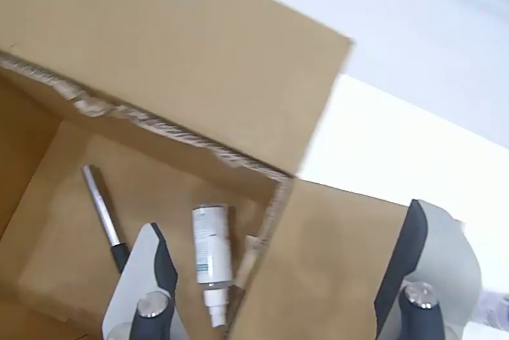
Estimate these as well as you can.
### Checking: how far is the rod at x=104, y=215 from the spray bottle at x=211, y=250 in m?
Around 0.135 meters, point to point.

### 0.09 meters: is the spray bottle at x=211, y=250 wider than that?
No.

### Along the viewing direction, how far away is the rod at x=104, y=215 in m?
0.358 meters, roughly.

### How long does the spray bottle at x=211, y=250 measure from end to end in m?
Estimated 0.134 meters.

